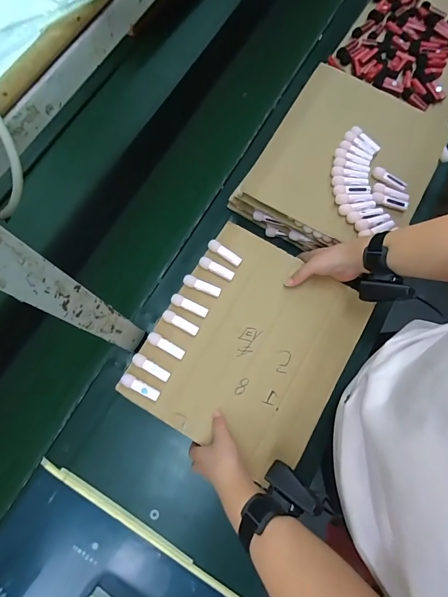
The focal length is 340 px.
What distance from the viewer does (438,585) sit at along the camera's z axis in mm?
195

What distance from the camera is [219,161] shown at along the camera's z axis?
35.24 inches

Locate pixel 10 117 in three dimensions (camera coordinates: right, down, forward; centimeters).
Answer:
(-15.7, -13.3, 25.1)

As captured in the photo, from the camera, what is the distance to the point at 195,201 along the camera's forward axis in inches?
36.18

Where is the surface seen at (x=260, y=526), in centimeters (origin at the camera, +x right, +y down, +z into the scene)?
(4.0, 25.4, 38.3)

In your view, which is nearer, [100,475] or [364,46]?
[100,475]

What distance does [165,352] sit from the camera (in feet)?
1.811

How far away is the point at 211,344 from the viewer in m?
0.564

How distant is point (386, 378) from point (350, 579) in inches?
7.51

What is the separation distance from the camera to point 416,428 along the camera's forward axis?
25.4 centimetres

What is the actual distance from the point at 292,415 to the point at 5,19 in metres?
0.551

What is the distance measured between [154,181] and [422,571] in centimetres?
88.9

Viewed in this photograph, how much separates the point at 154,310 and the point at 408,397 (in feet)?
1.475

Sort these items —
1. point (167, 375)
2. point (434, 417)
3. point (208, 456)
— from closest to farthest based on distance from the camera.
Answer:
point (434, 417), point (208, 456), point (167, 375)

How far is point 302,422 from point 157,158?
2.366ft

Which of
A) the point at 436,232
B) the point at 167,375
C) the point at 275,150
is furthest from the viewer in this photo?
the point at 275,150

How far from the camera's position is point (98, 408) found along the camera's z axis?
23.67 inches

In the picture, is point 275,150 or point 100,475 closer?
point 100,475

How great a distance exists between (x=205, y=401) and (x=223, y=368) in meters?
0.058

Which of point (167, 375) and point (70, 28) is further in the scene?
point (167, 375)

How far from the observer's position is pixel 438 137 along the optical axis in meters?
0.786

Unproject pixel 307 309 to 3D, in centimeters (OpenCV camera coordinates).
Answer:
(14.1, 1.8, 58.1)

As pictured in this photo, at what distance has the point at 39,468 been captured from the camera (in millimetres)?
573
